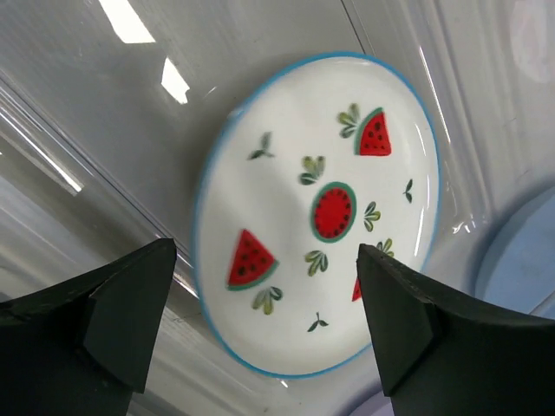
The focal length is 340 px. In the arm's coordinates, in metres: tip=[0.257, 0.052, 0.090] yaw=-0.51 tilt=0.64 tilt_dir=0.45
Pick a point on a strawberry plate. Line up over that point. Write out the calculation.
Strawberry plate: at (323, 166)
Where the gripper would land: (235, 214)
Error right in the image ≈ 0.061 m
Error up in the image ≈ 0.018 m
Image right, in the arm's axes = (cos(yaw), sin(yaw)) = (cos(-0.51), sin(-0.51)) = (0.873, -0.488)
Image up, in the arm's axes = (-sin(yaw), cos(yaw)) = (0.488, 0.873)
Move = error right * image right + error up * image up = 0.061 * (0.873, -0.488) + 0.018 * (0.488, 0.873) = (0.062, -0.014) m
Target = tip + move = (0.257, 0.052) + (0.062, -0.014) = (0.319, 0.038) m
Distance to move = sqrt(0.062^2 + (-0.014)^2) = 0.064 m
Lined up to begin with (within 0.02 m)? 0.064 >= 0.02, so no
